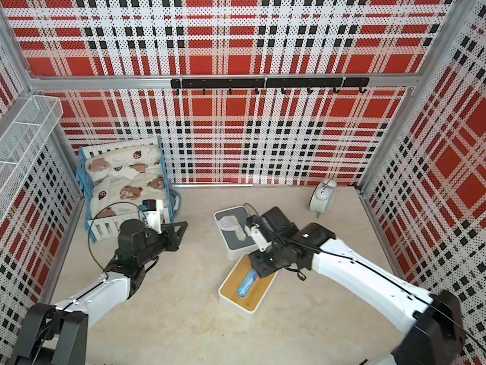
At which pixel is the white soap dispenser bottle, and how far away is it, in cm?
(323, 196), 104.7 cm
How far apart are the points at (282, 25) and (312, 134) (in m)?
0.407
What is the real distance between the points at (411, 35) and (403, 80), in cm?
12.1
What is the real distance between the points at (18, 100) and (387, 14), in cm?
105.5
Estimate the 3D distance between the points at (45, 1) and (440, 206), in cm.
121.1
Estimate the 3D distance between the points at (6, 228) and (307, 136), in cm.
102.6
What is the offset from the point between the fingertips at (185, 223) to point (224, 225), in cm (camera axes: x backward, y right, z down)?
-15.0, 12.0, 1.1
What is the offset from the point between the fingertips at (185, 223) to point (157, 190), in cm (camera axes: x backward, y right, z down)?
-24.3, -12.6, -11.6
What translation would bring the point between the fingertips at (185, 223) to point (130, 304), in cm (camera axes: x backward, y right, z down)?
-5.6, -17.5, 24.9
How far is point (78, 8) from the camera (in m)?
0.774
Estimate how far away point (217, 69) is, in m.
0.905
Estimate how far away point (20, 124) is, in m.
0.807
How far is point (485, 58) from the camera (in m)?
0.726
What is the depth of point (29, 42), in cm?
84.0
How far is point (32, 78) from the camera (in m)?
0.892
